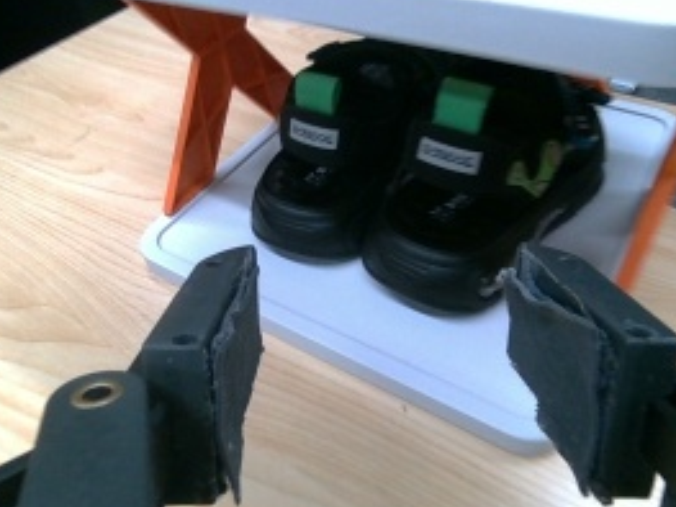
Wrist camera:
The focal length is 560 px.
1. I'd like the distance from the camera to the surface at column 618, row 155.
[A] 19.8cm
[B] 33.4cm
B
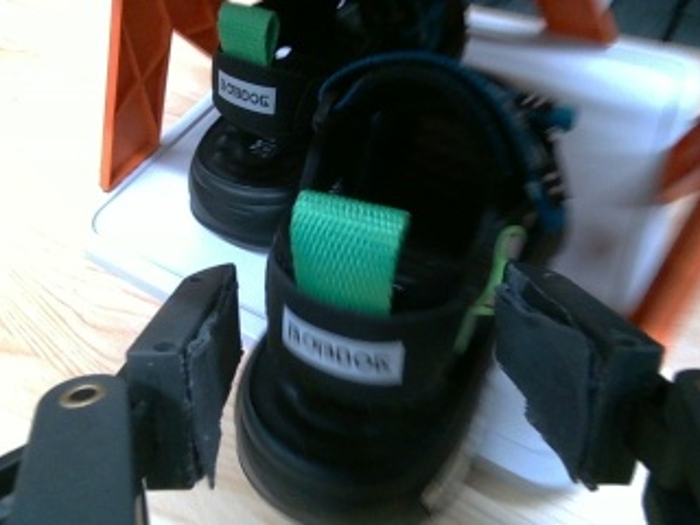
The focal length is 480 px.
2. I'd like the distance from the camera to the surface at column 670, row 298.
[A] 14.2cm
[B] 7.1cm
A
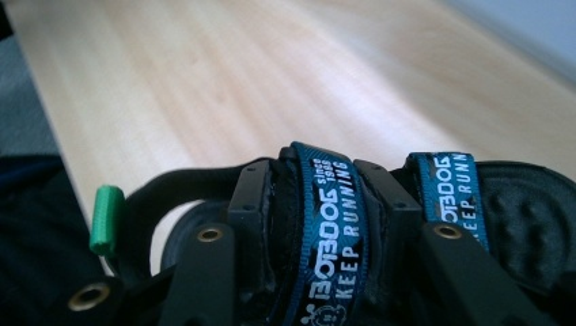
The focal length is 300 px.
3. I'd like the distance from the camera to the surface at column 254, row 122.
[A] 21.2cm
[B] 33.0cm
A
